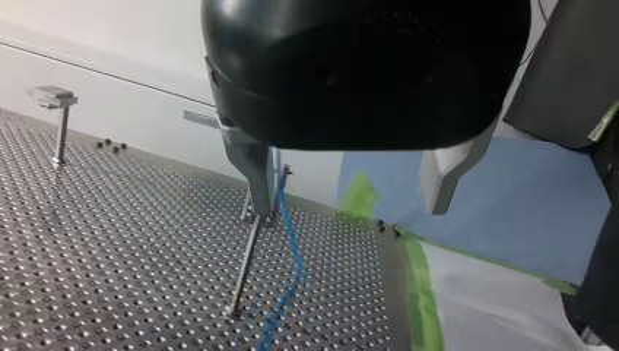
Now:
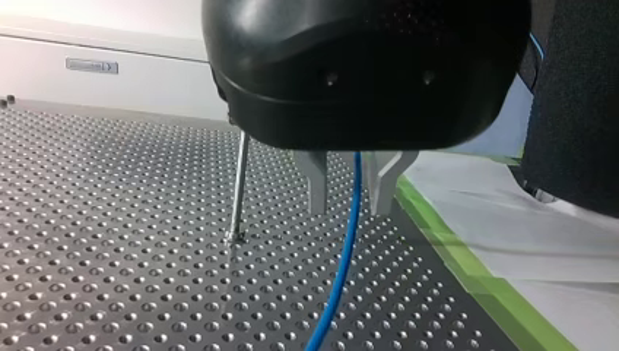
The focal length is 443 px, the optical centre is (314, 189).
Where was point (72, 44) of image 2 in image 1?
[192, 100]
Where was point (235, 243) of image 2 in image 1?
[231, 318]
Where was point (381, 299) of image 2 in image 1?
out of view
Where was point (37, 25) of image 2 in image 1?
[170, 79]
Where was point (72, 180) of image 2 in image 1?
[132, 231]
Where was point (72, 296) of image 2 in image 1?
[84, 334]
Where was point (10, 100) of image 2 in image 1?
[123, 147]
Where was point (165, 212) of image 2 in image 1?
[189, 275]
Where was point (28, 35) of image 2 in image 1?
[160, 88]
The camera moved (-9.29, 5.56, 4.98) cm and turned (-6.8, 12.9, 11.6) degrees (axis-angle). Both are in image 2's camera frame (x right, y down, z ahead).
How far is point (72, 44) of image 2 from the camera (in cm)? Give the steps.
Match in image 1: (192, 100)
Lens distortion: small
Corrected for the turn = (192, 100) rotated by (6.8, -12.9, -11.6) degrees = (46, 73)
Disparity in y = 73 - 44 = 29 px
Pixels from centre = 73 - 189 = -116 px
Depth = (focal length · move down - pixels from centre · move ahead) / disparity = (443 · 5.56 - (-116) · 4.98) / 29 = (2463.08 - (-577.68)) / 29 = 3040.76 / 29 = 104.9 cm
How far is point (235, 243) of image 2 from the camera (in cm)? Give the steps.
Match in image 1: (231, 318)
Lens distortion: small
Corrected for the turn = (231, 318) rotated by (6.8, -12.9, -11.6) degrees = (150, 294)
Disparity in x = 150 - 235 = -85 px
Pixels from centre = 150 - 314 = -164 px
Depth = (focal length · move right - pixels from centre · move ahead) / disparity = (443 · (-9.29) - (-164) · 4.98) / (-85) = (-4115.47 - (-816.72)) / (-85) = -3298.75 / (-85) = 38.8 cm
